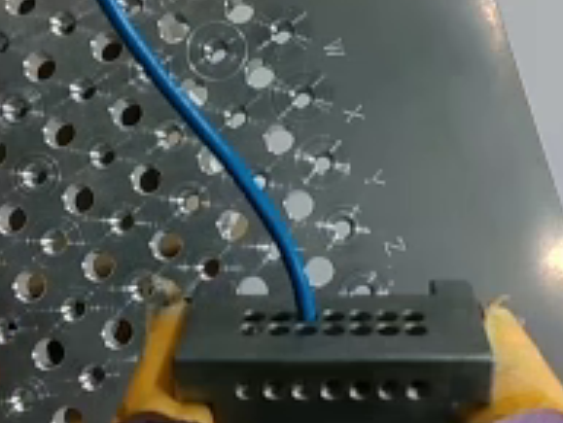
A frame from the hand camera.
Tell me which of the black connector at (334, 348) and the spot at pixel (418, 185) sits nearer to the lens.
The black connector at (334, 348)
Let me know the depth of the spot at pixel (377, 231). Answer in centimetres. No need to be exact.
Approximately 25cm
Estimate depth: the spot at pixel (488, 415). Answer in centimetres. No need to be exact.
Approximately 11cm
I need to know which of the spot at pixel (345, 377) and the spot at pixel (418, 188) is farther from the camera.
The spot at pixel (418, 188)
